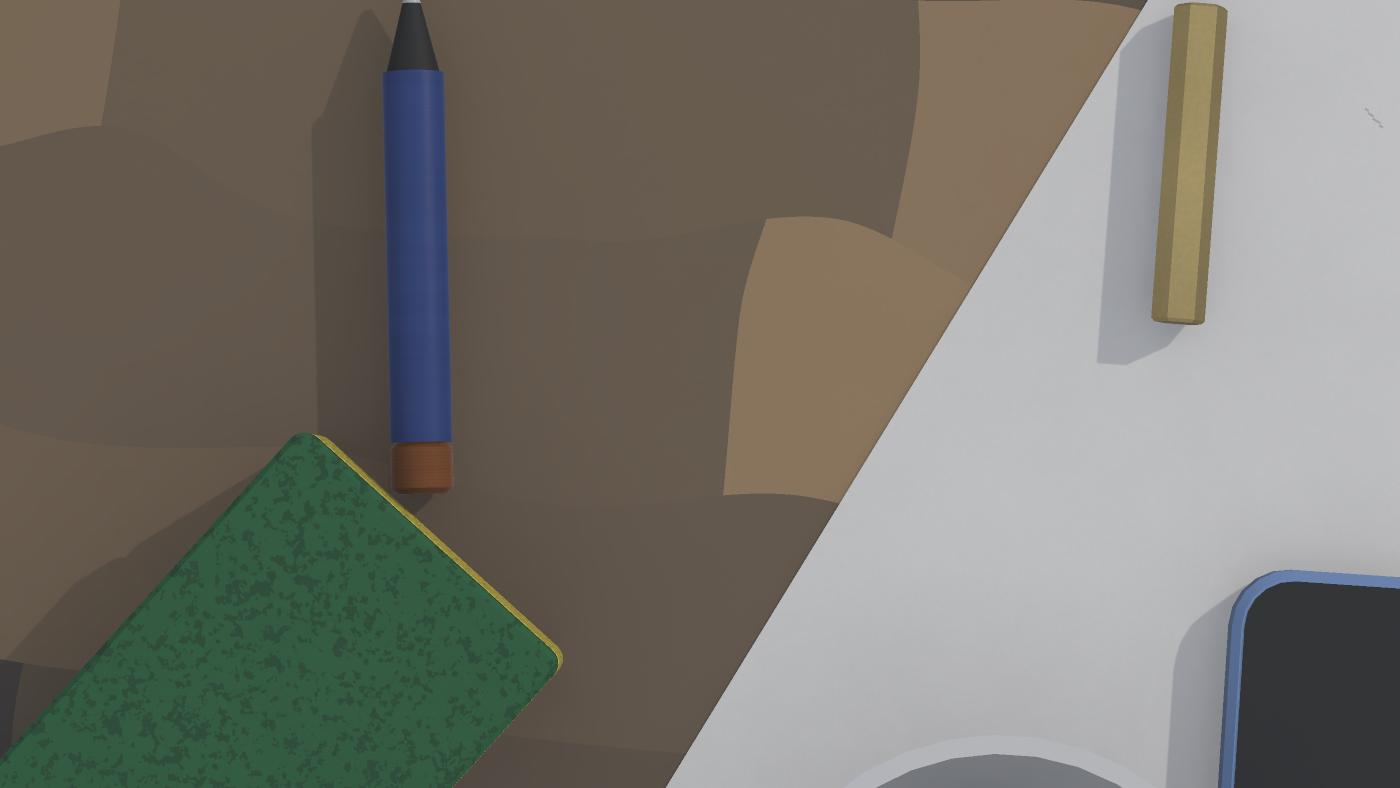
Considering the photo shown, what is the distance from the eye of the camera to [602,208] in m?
0.691

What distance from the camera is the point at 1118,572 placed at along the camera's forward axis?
2.259ft

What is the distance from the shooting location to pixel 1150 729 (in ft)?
2.256

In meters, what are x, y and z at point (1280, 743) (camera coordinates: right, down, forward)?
(0.103, 0.062, 0.679)

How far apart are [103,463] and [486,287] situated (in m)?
0.076

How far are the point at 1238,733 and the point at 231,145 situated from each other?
0.687ft

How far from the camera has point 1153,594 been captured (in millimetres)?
688

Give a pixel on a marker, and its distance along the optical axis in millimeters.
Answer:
[417, 261], 680 millimeters

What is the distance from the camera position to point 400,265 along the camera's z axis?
26.79 inches

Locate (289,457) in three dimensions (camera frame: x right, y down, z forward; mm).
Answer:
(-71, 11, 662)

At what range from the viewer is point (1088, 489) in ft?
2.260

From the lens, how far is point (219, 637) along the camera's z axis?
66.1cm

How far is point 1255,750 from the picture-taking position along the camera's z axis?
679 mm

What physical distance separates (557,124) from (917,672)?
11.8cm
